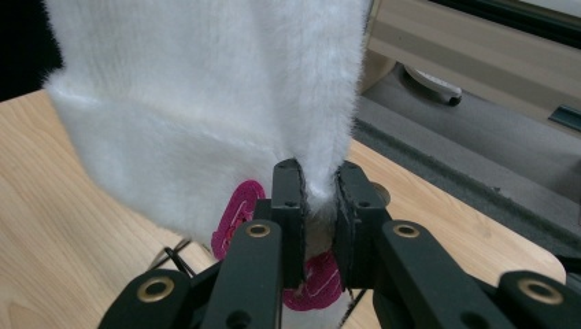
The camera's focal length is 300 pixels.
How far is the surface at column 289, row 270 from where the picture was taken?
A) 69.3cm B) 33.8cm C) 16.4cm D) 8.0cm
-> D
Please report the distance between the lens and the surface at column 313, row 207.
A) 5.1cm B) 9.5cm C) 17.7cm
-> B
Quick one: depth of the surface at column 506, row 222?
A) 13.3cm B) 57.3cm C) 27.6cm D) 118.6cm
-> D
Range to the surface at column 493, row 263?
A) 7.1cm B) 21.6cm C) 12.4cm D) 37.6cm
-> D
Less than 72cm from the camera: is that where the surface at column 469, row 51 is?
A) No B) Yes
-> A
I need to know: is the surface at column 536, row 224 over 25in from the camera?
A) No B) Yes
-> B
